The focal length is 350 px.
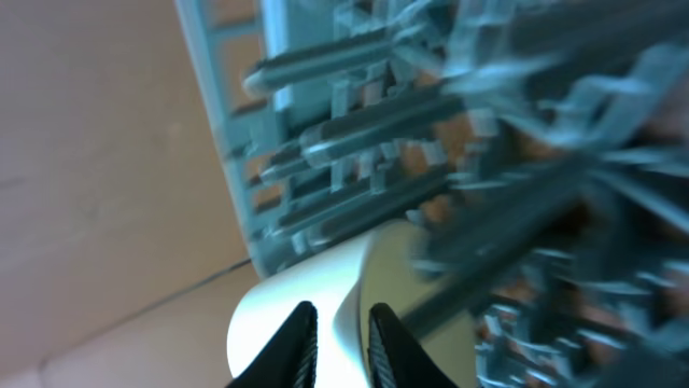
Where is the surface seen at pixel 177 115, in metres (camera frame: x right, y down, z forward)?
(-0.173, -0.081, 0.366)

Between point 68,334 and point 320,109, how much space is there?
919mm

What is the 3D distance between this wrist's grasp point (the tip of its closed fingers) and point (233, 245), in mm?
817

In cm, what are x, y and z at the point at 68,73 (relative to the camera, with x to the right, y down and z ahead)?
(-21.1, -9.2, 26.7)

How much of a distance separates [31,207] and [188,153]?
0.550 ft

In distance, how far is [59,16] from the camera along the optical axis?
23.1 centimetres

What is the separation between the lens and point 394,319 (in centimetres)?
8.1

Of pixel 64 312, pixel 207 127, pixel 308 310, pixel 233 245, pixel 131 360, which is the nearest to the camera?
pixel 308 310

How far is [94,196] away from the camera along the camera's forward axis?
1.340 feet

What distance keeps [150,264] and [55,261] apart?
20.5cm

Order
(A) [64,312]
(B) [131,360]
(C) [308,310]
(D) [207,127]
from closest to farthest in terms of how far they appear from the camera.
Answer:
(C) [308,310] → (D) [207,127] → (A) [64,312] → (B) [131,360]

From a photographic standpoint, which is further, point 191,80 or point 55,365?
point 55,365

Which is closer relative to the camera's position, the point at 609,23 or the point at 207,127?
the point at 609,23

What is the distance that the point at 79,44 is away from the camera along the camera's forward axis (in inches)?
9.92

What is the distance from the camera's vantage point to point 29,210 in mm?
370

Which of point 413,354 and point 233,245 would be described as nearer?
point 413,354

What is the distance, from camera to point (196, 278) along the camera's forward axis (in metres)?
0.96

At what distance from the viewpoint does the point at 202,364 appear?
1.02 m

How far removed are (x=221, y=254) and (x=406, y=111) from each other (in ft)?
2.71

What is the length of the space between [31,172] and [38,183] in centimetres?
1.9

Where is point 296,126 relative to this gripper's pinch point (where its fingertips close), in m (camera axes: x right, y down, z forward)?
(-0.030, -0.080, 0.144)

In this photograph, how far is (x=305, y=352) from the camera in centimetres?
7.9

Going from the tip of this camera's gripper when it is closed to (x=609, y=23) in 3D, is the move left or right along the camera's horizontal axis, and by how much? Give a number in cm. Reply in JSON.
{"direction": "right", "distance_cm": 7.4}

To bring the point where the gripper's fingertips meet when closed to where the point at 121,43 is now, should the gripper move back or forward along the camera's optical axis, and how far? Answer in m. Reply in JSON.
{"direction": "forward", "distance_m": 0.173}

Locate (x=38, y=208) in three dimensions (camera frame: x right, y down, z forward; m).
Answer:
(-0.328, 0.017, 0.374)

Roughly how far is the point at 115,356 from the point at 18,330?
410 millimetres

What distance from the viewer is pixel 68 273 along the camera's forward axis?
53.9 centimetres
